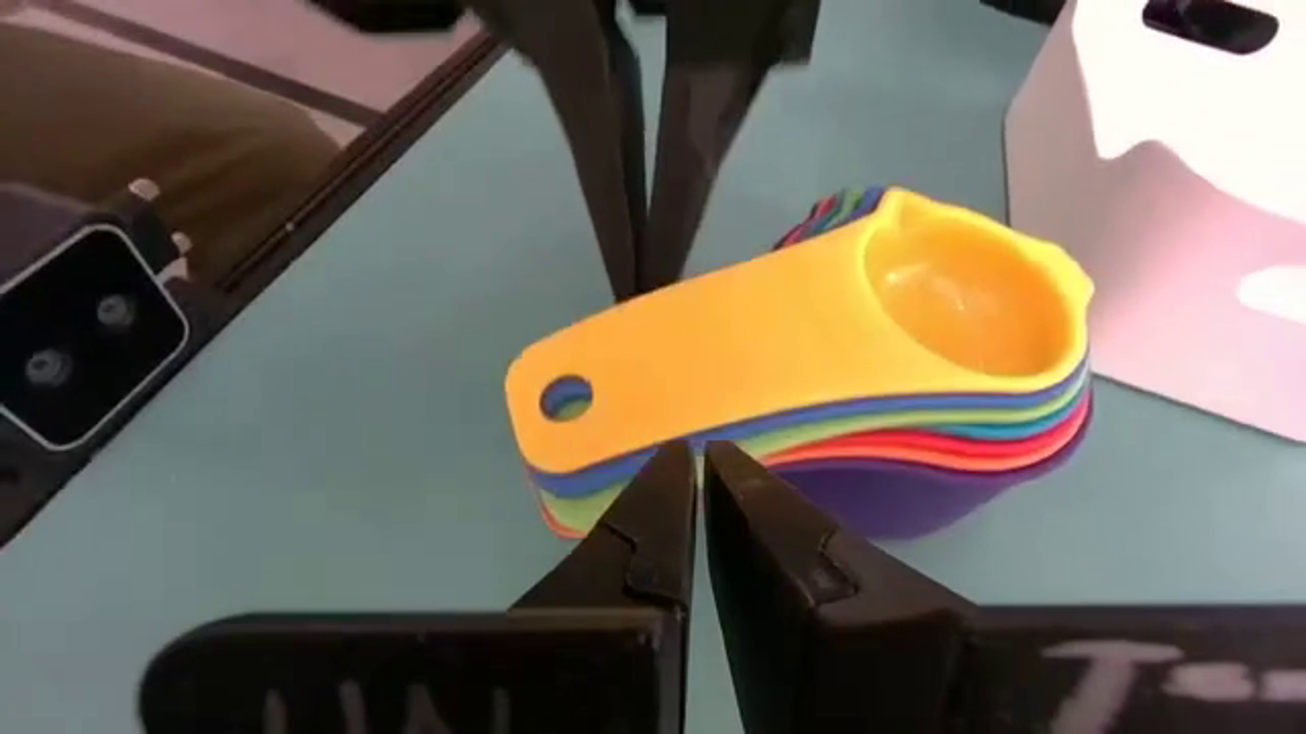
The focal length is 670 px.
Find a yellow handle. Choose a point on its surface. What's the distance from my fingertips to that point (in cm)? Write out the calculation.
Where the fingertips would meet: pixel (715, 479), depth ≈ 10.9 cm
Yellow handle: pixel (909, 306), depth ≈ 15.8 cm
Ahead = object depth - fingertip depth = 15.8 - 10.9 = 4.9 cm
Right of the fingertips ≈ 5.1 cm
Down from the fingertips ≈ -3.2 cm
Straight-line distance = sqrt(ahead^2 + right^2 + down^2) = sqrt(4.9^2 + 5.1^2 + (-3.2)^2) = 7.8 cm
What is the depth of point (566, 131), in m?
0.149
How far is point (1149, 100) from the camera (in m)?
0.312
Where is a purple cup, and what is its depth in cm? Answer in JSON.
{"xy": [894, 500], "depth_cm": 16.0}
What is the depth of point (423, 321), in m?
0.208
